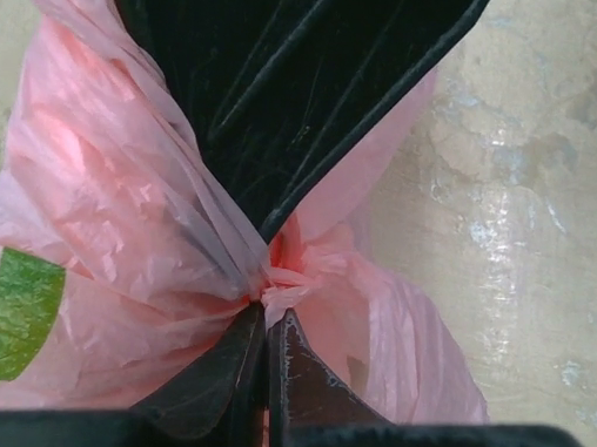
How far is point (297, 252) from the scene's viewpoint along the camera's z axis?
0.501ft

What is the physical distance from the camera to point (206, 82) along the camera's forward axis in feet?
0.31

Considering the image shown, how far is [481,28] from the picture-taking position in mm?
306

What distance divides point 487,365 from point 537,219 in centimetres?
8.5

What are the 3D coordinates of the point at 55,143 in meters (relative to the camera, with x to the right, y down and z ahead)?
(-0.050, -0.017, 0.104)

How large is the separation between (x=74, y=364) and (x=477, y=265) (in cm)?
21.9

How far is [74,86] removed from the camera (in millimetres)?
103

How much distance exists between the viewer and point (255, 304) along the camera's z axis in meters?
0.14

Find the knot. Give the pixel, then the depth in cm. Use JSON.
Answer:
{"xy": [276, 283], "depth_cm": 14.0}

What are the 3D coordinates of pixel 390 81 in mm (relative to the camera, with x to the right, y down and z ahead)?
(17, -26, 93)

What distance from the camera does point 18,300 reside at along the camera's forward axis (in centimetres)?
11.1

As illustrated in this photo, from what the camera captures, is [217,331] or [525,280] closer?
[217,331]

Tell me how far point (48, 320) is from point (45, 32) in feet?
0.20

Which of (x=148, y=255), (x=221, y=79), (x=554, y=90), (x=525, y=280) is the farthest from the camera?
(x=554, y=90)

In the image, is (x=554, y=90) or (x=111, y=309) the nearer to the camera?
(x=111, y=309)

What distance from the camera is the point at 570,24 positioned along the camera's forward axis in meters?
0.30

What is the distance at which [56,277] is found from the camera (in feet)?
0.36

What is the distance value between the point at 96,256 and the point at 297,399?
5.8 centimetres
